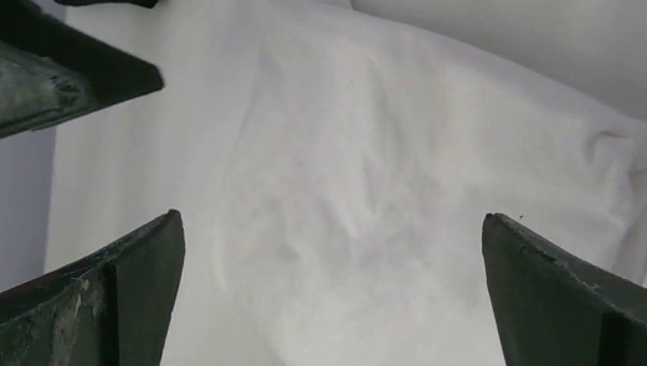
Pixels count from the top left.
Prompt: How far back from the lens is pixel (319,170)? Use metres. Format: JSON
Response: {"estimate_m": 0.302}

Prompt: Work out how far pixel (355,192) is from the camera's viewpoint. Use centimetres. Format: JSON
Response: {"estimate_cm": 28.2}

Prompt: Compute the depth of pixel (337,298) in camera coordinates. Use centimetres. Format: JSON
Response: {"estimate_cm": 28.9}

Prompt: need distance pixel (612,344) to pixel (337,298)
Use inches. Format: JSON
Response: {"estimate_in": 8.5}

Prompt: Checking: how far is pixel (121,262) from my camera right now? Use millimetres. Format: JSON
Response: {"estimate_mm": 109}

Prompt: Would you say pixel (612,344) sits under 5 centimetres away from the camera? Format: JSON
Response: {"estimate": false}

